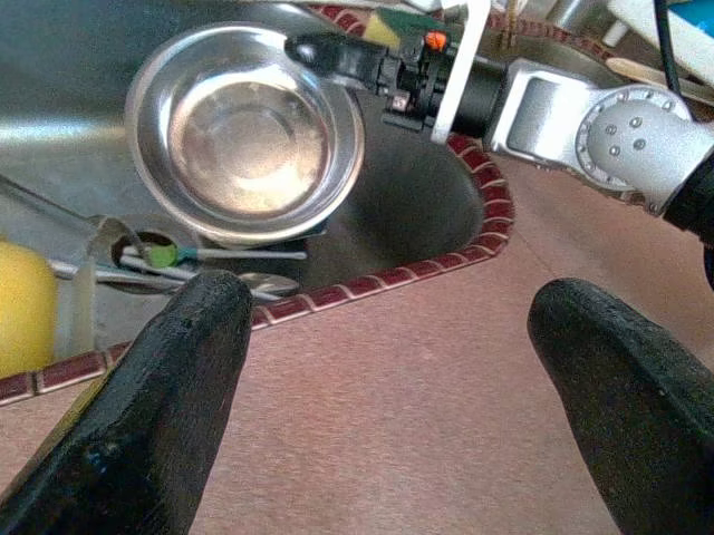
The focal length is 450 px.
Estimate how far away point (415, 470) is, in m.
0.157
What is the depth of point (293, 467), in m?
0.144
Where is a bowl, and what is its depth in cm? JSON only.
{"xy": [247, 145], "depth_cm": 29.9}
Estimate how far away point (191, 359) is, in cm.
6.8
